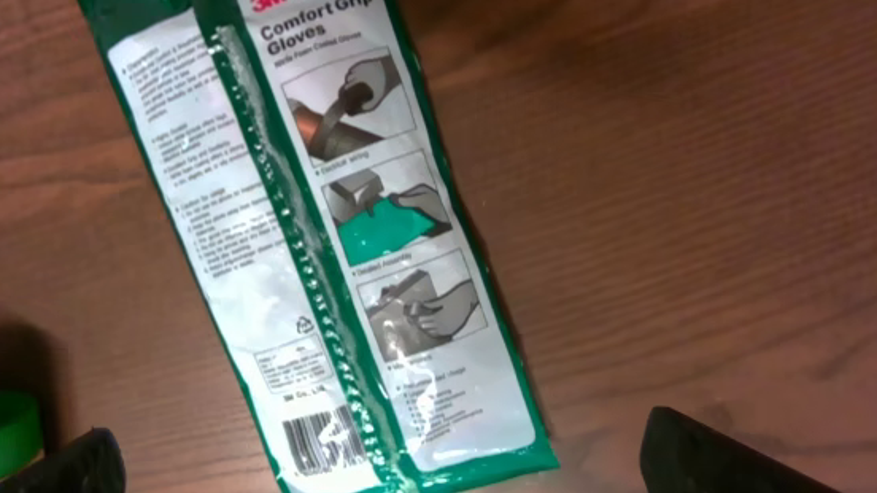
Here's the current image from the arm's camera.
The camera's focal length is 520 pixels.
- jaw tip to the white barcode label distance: 16.6 centimeters.
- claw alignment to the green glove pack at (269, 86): 4.5 centimeters left / 5.2 centimeters up.
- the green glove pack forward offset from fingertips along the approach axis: 16.7 centimeters.
